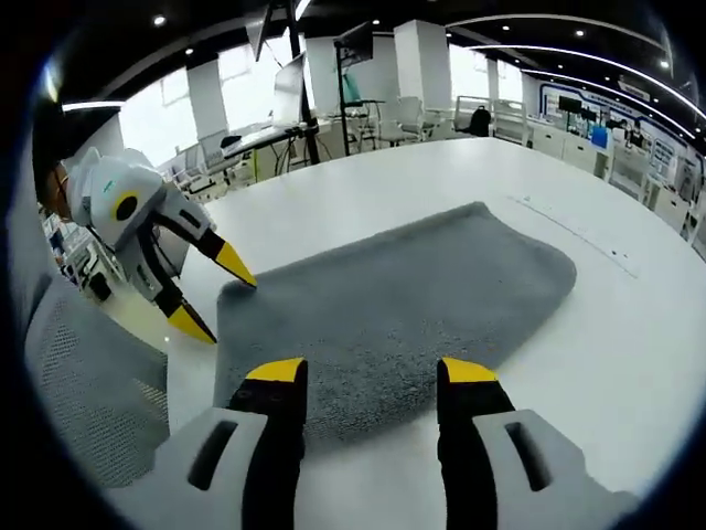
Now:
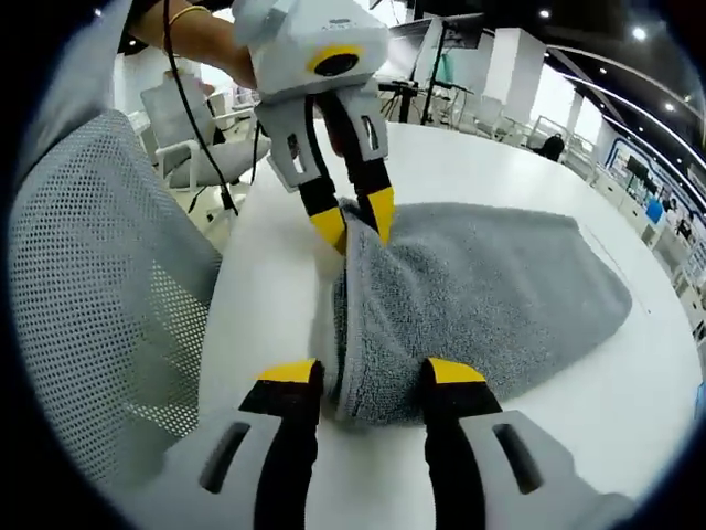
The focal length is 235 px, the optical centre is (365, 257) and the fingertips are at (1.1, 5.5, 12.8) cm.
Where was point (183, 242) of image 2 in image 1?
[136, 352]
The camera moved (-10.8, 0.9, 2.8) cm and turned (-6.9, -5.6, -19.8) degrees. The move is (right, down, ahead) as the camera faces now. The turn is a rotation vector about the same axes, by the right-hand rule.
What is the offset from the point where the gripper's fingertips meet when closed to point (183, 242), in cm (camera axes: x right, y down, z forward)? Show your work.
Same point in image 1: (136, 352)
Lens distortion: too large to triangulate
Depth by eye ≈ 14.8 cm
Right of the camera ≈ -14.8 cm
Down from the camera ≈ -1.3 cm
Offset = (right, down, depth) − fingertips = (-14.8, -1.3, 14.8) − (1.1, 5.5, 12.8) = (-15.9, -6.8, 2.0) cm
Would closing now pinch that exact spot? no
